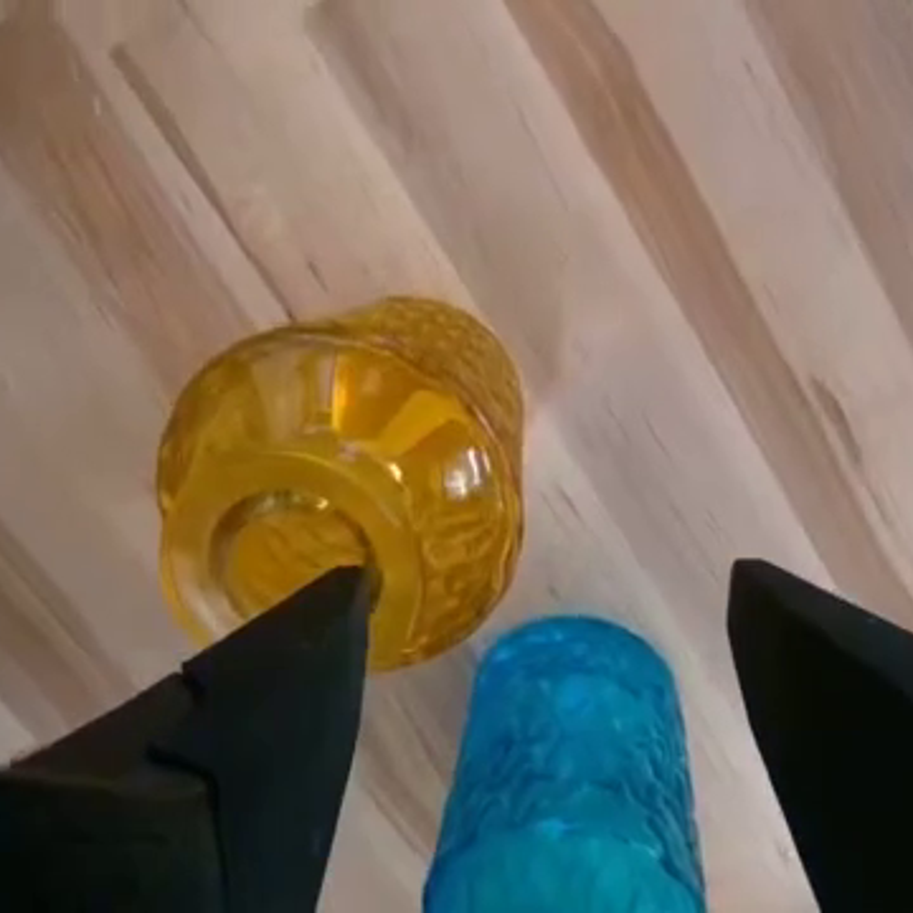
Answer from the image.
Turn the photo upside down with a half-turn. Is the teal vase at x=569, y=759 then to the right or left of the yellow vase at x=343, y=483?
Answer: left
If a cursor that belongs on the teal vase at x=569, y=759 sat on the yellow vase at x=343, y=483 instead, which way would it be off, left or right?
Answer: left
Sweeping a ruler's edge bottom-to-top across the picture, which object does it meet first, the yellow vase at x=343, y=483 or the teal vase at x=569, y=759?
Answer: the teal vase
